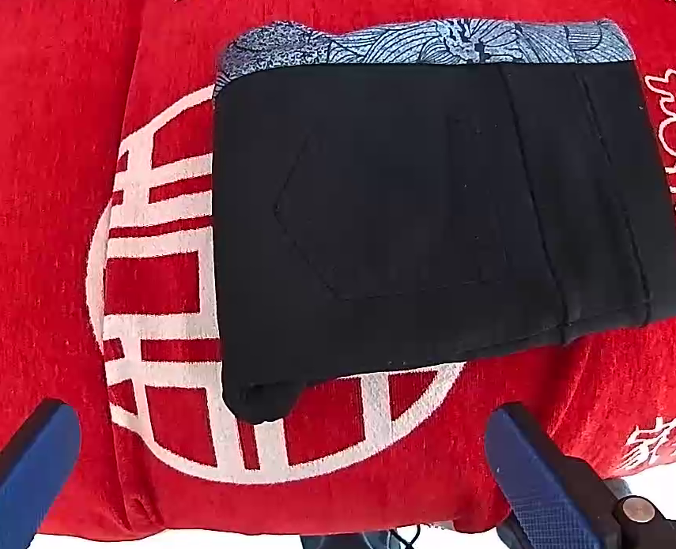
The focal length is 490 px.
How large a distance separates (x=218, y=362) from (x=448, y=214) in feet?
0.542

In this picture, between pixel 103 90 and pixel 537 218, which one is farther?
pixel 103 90

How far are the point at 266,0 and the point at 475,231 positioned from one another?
26.0 centimetres

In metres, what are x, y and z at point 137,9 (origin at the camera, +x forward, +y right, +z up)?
(0.377, -0.180, 0.248)

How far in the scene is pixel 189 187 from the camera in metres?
0.322

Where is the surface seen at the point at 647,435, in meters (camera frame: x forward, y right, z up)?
(0.315, 0.249, -0.127)

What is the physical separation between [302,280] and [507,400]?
0.162 meters

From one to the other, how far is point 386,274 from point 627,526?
0.178 m

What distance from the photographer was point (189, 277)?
0.308 meters

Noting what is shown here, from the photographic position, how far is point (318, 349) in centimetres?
23.1

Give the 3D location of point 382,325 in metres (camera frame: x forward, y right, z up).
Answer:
(0.234, 0.022, -0.024)

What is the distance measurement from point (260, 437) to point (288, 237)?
138 millimetres

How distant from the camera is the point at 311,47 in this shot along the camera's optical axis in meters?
0.240

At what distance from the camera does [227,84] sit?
246 mm

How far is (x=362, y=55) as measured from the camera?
246mm

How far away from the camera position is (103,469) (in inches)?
11.76

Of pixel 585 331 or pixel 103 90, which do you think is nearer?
pixel 585 331

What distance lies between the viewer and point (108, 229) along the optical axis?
32.7cm

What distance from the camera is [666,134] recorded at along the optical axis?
32.8 cm

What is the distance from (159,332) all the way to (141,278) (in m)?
0.040
